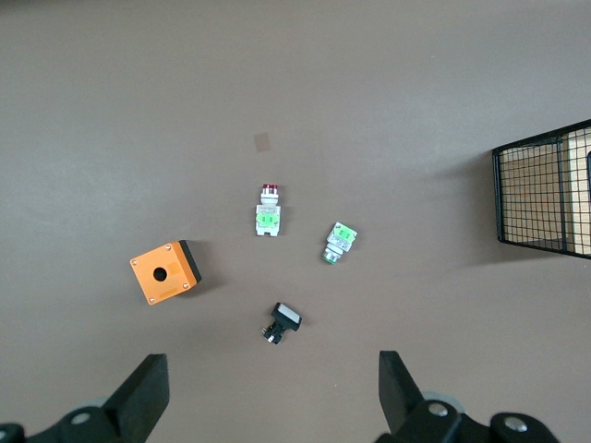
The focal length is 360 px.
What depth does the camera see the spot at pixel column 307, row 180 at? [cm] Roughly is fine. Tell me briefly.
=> Roughly 60 centimeters from the viewpoint.
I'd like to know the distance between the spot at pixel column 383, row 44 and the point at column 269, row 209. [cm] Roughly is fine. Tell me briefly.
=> 33 centimeters
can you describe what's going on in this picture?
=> a few small items are spread out on a plain grey-brown surface, including an orange box with a black hole in it, two white and green parts, and a small black piece with a pale grey face. a black wire basket with a light woven-looking inside sits at the right edge. two dark gripper fingers come in from the bottom.
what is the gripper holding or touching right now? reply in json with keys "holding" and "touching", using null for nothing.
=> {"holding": null, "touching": null}
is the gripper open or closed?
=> it's open.
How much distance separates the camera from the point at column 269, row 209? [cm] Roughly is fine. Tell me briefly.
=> Somewhere near 58 centimeters.
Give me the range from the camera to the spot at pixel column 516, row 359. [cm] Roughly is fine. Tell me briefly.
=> Looks like 61 centimeters.
